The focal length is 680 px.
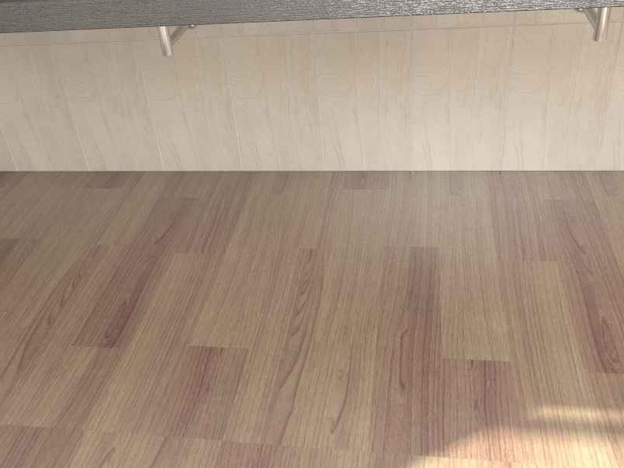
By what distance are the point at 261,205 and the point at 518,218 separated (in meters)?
0.82

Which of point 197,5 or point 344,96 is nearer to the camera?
point 197,5

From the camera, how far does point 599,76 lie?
2144mm

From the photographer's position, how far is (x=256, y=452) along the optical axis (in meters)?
1.47

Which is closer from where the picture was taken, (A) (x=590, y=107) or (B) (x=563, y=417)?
(B) (x=563, y=417)

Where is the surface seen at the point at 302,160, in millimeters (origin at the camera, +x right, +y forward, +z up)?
(-35, 2451, 264)

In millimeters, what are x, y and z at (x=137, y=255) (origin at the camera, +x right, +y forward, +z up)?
(-546, 2116, -66)

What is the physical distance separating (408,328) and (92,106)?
1.42 m

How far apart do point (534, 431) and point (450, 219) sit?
82 cm

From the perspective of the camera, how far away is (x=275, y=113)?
236 centimetres

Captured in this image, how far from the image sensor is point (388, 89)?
2.26 meters

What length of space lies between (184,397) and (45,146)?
4.53 feet

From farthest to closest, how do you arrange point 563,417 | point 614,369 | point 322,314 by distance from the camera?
point 322,314
point 614,369
point 563,417

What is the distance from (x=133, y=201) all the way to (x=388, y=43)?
102 cm

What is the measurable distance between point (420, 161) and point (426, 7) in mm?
843

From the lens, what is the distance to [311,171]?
2.47m

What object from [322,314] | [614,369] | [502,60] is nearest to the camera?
[614,369]

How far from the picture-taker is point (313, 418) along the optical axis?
154 centimetres

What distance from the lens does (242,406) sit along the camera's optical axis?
5.19 ft

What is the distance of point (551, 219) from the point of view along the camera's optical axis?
6.93 feet

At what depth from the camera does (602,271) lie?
1894mm

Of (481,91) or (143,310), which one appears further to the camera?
(481,91)

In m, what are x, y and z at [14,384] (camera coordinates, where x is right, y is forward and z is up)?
(-0.75, 1.69, -0.38)
